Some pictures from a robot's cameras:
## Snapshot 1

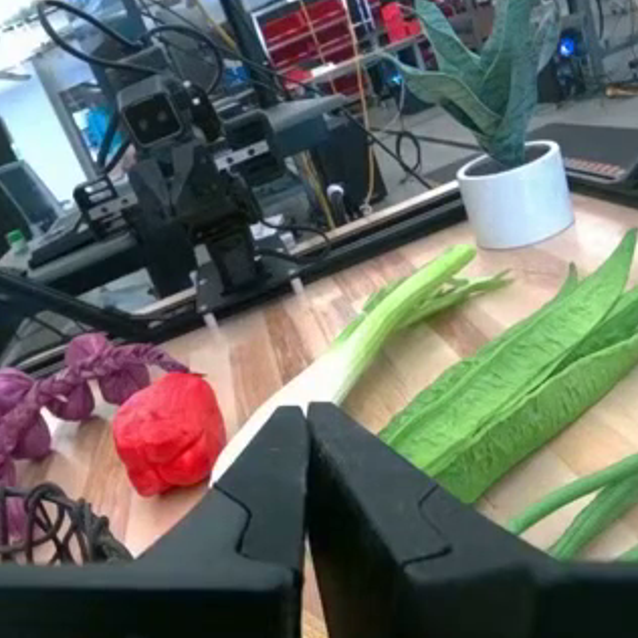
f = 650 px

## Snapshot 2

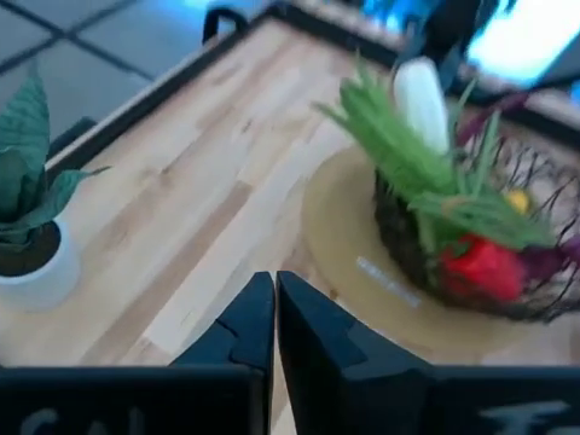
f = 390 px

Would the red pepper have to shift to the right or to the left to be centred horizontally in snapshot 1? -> right
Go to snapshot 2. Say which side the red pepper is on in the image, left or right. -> right
